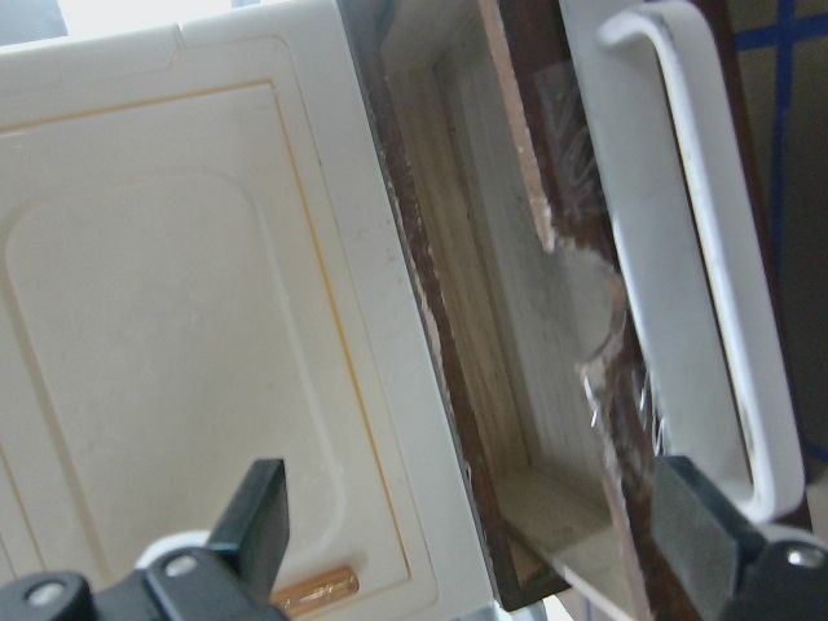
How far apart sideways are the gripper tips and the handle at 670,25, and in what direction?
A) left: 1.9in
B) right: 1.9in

B

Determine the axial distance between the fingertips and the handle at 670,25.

0.5in

